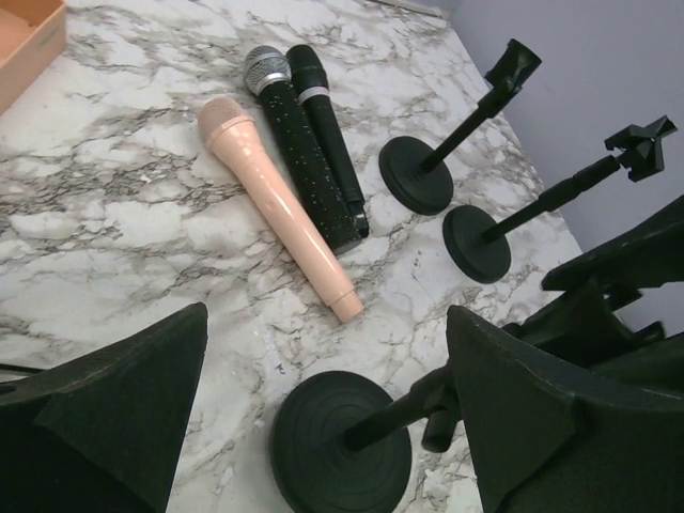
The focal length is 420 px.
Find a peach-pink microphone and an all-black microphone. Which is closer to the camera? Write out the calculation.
Peach-pink microphone: pixel (227, 127), depth ≈ 36.5 cm
All-black microphone: pixel (310, 79), depth ≈ 45.9 cm
Compare the depths: 36.5 < 45.9
Answer: peach-pink microphone
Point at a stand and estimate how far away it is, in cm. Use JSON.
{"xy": [414, 171], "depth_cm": 52.0}
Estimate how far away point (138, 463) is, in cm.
9.9
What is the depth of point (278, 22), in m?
0.532
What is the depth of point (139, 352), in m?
0.100
